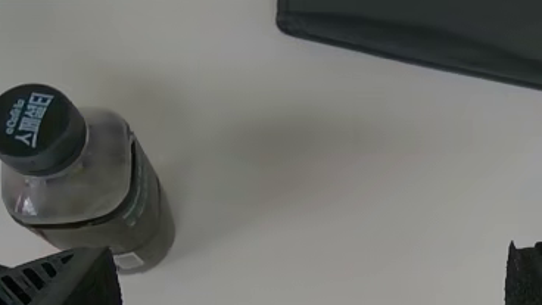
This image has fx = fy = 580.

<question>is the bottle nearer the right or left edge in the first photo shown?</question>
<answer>Left.</answer>
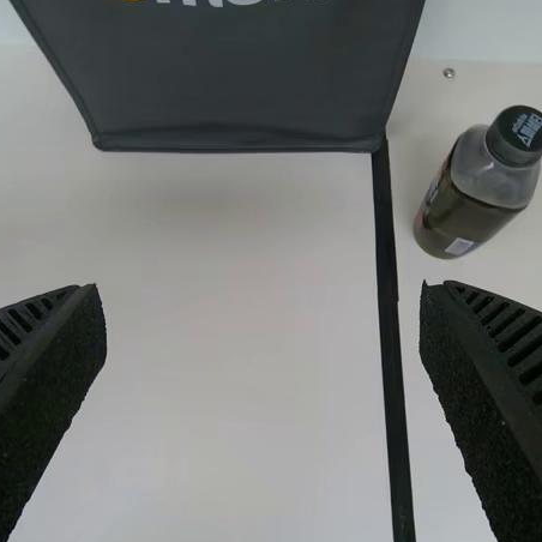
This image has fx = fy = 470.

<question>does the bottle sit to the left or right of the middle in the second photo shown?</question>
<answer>Right.</answer>
